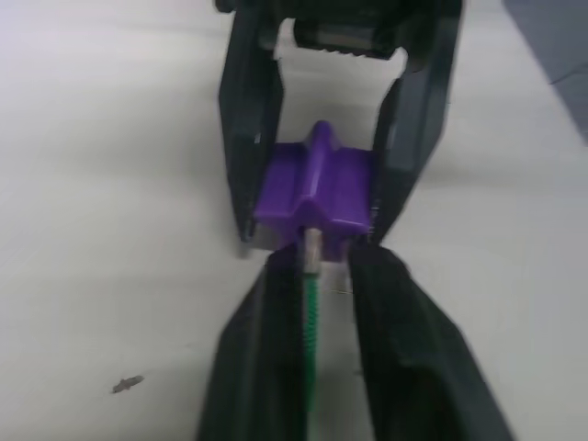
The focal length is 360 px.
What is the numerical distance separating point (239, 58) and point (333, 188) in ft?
0.149

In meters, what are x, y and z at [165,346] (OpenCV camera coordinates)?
(-0.037, 0.036, 0.103)

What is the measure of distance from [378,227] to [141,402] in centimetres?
8.0

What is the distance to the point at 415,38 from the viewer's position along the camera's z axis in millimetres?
103

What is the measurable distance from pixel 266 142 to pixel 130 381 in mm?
77

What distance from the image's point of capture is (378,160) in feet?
0.335

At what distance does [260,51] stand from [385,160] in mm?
48

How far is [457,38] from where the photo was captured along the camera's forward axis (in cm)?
9.5

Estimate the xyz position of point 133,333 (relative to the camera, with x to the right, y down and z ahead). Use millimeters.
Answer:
(-47, 33, 105)

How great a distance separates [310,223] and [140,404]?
2.60 inches

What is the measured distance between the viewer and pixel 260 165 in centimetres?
10.4

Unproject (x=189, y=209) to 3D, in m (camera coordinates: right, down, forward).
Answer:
(-0.037, -0.004, 0.129)

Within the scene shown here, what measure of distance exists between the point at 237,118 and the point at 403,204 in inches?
2.05

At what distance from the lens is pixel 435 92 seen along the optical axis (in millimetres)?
95

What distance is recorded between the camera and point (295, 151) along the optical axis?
0.372 feet

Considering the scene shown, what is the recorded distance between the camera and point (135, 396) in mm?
96

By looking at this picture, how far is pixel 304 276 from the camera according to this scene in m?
0.087

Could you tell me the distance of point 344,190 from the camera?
0.105 meters
